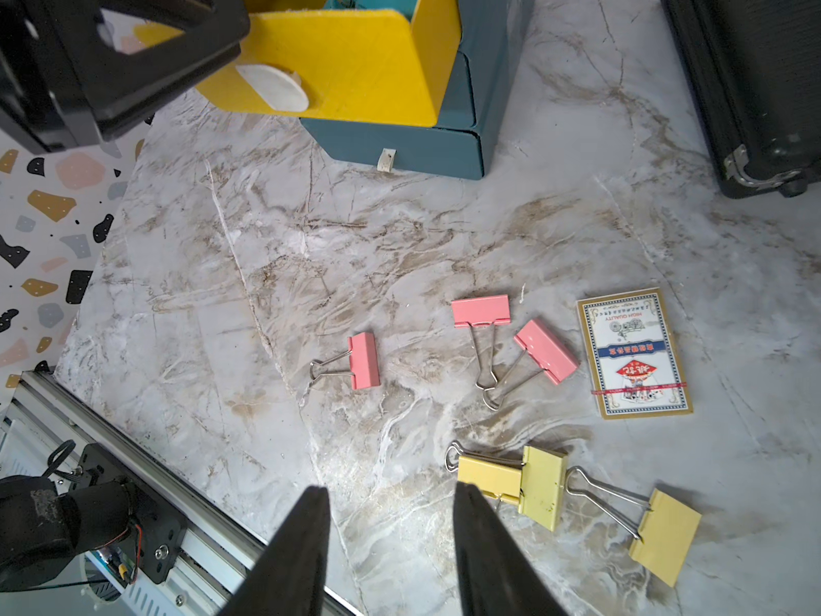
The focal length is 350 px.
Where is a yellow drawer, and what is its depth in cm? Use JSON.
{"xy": [370, 62], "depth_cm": 16.0}
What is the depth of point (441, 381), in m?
0.33
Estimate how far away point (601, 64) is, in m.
0.33
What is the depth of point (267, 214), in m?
0.44
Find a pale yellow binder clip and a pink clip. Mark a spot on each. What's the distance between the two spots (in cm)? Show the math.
Pale yellow binder clip: pixel (524, 482), depth ≈ 28.5 cm
Pink clip: pixel (551, 355), depth ≈ 28.7 cm
Gap across the image ≈ 9.9 cm
Depth gap = 28.7 − 28.5 = 0.2 cm
Total distance = √(gap across the image² + depth gap²) = √(9.9² + 0.2²) = 9.9 cm
